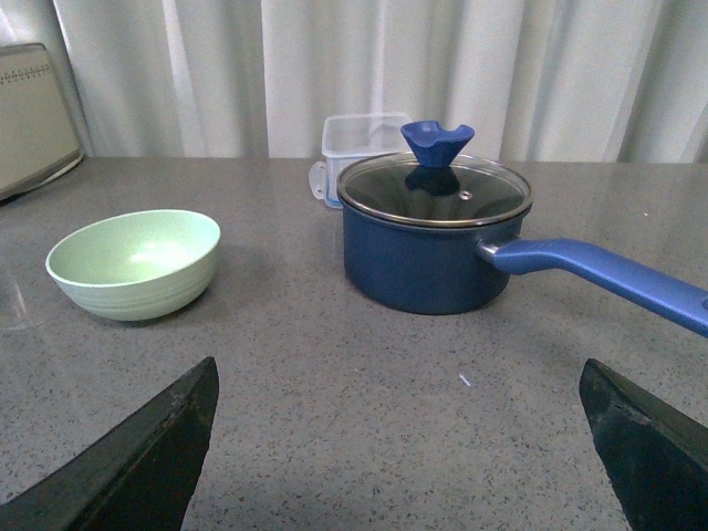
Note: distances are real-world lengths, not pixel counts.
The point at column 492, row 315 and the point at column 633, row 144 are 59.7 cm apart.
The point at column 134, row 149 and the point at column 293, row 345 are 60.2 cm apart.
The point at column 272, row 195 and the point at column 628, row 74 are 56.7 cm apart.
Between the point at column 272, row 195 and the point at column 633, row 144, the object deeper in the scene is the point at column 633, row 144.
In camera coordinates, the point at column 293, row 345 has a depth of 33.7 cm.
